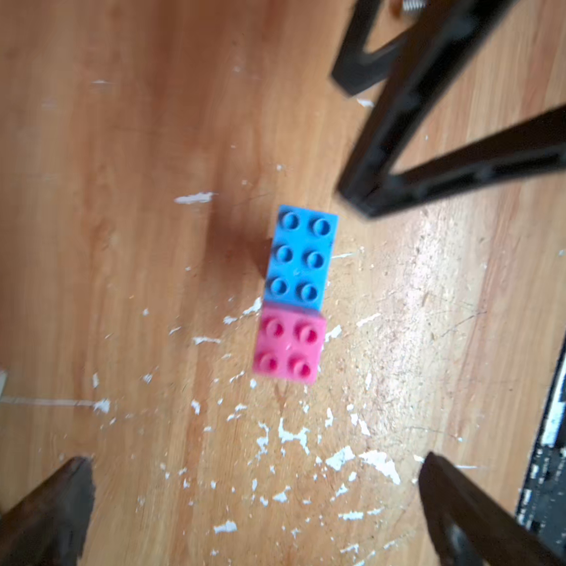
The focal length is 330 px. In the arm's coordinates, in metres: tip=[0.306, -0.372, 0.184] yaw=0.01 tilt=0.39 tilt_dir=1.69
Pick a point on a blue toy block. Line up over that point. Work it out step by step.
Blue toy block: at (303, 242)
Spot straight below the gripper: (261, 335)
Gap right in the image ≈ 0.023 m
Gap up in the image ≈ 0.065 m
Image right, in the arm's axes = (cos(yaw), sin(yaw)) = (cos(0.01), sin(0.01)) = (1.000, 0.010)
Image up, in the arm's axes = (-sin(yaw), cos(yaw)) = (-0.010, 1.000)
Move = gap right × image right + gap up × image up = 0.023 × (1.000, 0.010) + 0.065 × (-0.010, 1.000) = (0.022, 0.065) m
New position = tip + move = (0.306, -0.372) + (0.022, 0.065) = (0.328, -0.307) m
Length of the move = √(0.022² + 0.065²) = 0.069 m
Already lined up (within 0.02 m)? 0.069 ≥ 0.02, so no
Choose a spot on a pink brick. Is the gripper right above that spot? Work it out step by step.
Pink brick: at (290, 338)
Spot straight below the gripper: (261, 335)
Gap right in the image ≈ 0.015 m
Gap up in the image ≈ 0.022 m
Image right, in the arm's axes = (cos(yaw), sin(yaw)) = (cos(0.01), sin(0.01)) = (1.000, 0.010)
Image up, in the arm's axes = (-sin(yaw), cos(yaw)) = (-0.010, 1.000)
Move = gap right × image right + gap up × image up = 0.015 × (1.000, 0.010) + 0.022 × (-0.010, 1.000) = (0.015, 0.022) m
New position = tip + move = (0.306, -0.372) + (0.015, 0.022) = (0.321, -0.350) m
Length of the move = √(0.015² + 0.022²) = 0.027 m
Lined up (within 0.02 m)? 0.027 ≥ 0.02, so no
